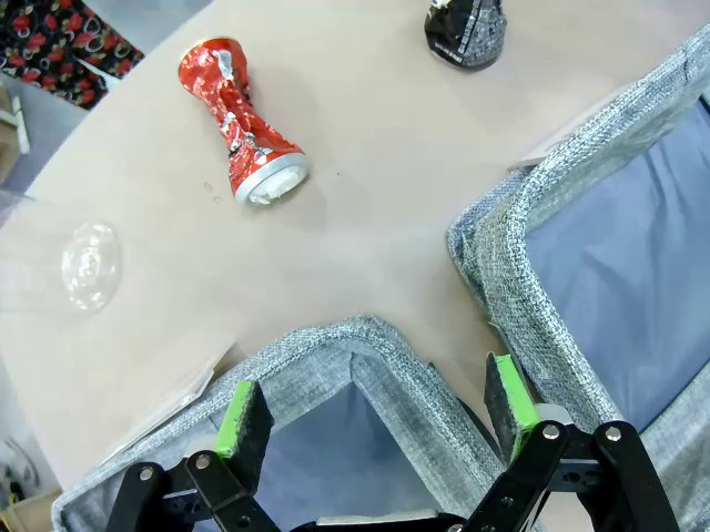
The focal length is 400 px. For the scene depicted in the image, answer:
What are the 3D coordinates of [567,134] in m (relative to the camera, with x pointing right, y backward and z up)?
(0.146, -0.239, 0.094)

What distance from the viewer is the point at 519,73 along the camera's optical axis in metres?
0.248

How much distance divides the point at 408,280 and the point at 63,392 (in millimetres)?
314

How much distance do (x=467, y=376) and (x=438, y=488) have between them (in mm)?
75

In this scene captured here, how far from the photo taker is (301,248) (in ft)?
0.853

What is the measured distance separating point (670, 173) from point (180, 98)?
384 mm

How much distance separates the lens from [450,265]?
0.803ft

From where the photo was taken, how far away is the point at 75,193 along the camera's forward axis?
0.979ft

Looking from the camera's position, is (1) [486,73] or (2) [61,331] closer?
(1) [486,73]

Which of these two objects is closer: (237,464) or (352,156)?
(237,464)

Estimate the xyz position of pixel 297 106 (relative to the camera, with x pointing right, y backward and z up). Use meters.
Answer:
(-0.041, -0.270, 0.118)

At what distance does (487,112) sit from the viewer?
0.250 metres

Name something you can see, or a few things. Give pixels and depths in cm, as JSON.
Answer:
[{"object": "red can", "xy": [242, 124], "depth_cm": 22.5}]

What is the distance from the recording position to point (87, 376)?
0.918 feet

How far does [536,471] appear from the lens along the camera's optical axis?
75mm

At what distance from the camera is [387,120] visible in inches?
10.22

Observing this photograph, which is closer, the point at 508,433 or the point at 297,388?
the point at 508,433

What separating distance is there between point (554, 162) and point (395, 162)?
5.59 inches
